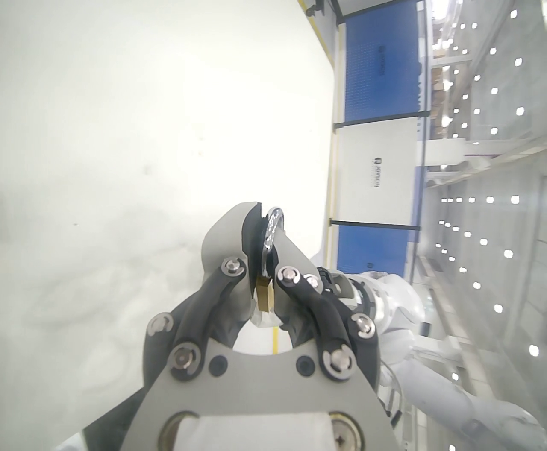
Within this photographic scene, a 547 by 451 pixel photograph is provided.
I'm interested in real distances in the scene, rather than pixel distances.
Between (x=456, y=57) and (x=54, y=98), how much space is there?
6.052m

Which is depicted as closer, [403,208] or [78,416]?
[78,416]

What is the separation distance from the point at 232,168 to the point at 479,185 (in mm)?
5938

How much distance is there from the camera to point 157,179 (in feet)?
0.623

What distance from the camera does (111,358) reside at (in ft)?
0.564

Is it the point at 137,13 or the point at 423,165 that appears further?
the point at 423,165

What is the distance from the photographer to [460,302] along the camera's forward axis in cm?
426.7

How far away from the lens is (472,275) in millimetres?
4033

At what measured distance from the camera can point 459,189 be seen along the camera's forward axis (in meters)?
4.460

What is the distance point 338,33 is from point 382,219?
2.757 metres

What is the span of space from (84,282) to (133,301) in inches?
1.87

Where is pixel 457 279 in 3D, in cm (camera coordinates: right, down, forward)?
(441.1, 122.5, 444.4)

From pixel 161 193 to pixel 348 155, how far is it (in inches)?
124.59

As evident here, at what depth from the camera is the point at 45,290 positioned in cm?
12.9

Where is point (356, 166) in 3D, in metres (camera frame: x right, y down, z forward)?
(1.296, -0.845, 2.867)

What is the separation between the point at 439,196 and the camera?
4.710 metres

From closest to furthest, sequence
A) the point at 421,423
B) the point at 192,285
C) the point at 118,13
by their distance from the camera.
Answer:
the point at 118,13, the point at 192,285, the point at 421,423

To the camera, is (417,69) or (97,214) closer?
(97,214)

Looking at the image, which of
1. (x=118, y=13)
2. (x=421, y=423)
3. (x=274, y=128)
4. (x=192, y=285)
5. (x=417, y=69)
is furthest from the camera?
(x=421, y=423)

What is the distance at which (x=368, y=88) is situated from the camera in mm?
2674

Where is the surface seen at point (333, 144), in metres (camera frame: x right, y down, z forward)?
(1.008, -1.207, 3.002)

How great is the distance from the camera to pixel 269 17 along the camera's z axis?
12.21 inches

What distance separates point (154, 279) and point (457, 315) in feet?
20.506
